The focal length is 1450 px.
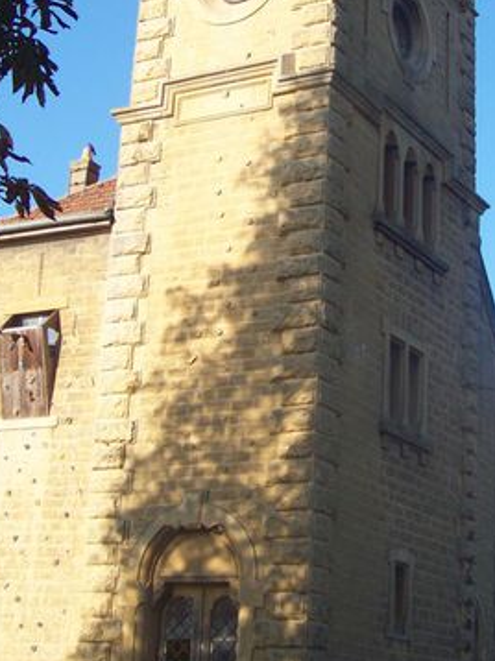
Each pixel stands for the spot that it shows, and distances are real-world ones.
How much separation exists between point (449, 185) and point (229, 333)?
18.9 ft

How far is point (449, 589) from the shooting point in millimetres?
22641

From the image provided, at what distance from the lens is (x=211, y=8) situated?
22.1 metres

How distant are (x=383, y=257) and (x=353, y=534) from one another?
425 centimetres

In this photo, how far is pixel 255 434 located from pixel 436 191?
6.15m

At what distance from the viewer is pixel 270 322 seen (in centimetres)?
1987

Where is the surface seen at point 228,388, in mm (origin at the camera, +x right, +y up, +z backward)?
(-260, -793, -20070)

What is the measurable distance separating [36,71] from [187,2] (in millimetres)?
10645

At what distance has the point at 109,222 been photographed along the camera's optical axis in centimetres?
2270

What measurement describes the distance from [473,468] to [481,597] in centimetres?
516

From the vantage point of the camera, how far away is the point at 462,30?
25.5 metres

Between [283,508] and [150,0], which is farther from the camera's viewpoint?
[150,0]

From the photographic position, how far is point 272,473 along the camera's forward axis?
19.3 metres

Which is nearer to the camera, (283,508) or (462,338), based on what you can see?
(283,508)

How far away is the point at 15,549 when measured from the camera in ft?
73.3

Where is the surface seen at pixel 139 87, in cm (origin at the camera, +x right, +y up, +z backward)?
(-166, 373, -2232)

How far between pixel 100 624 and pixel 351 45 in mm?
9005

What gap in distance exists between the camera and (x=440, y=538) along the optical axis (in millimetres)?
22467

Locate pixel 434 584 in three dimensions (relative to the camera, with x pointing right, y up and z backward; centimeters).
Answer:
(286, -386, -2220)

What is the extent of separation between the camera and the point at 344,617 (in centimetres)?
1947
